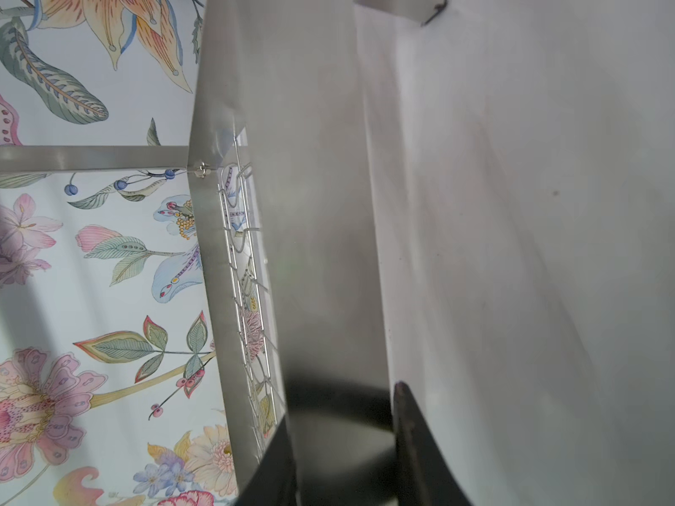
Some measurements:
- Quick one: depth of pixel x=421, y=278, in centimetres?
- 12.2 cm.
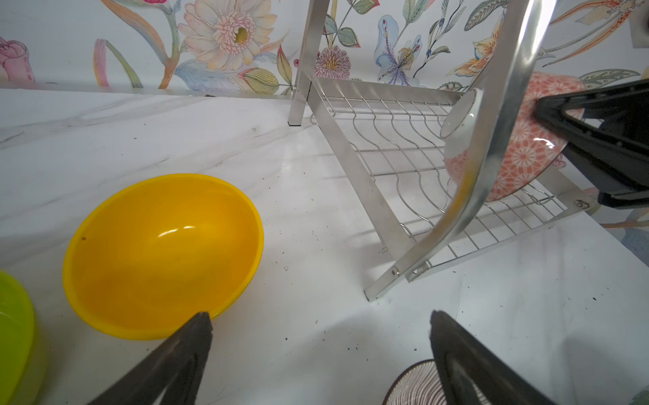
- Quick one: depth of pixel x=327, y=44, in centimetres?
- 42.5 cm.
